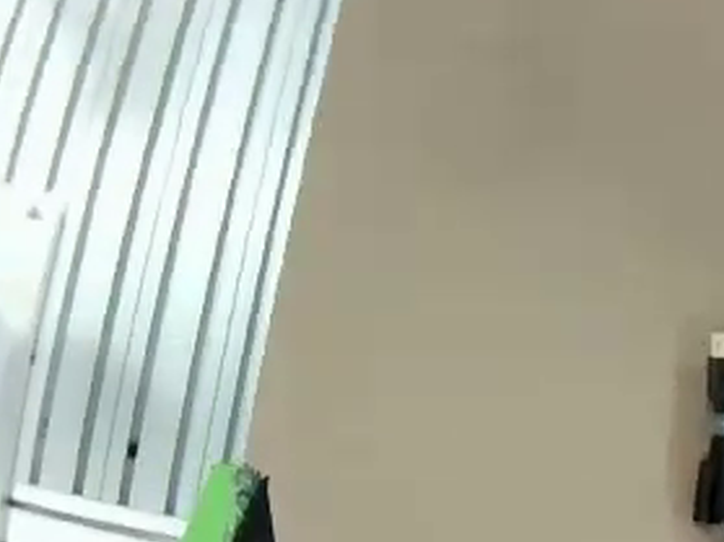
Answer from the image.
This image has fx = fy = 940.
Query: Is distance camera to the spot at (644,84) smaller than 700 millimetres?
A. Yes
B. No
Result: A. Yes
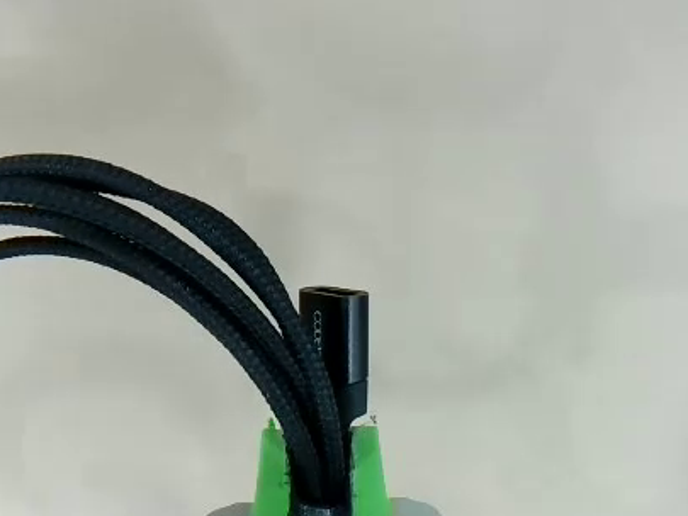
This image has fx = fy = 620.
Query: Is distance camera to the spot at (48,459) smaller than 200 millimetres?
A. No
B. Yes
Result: A. No
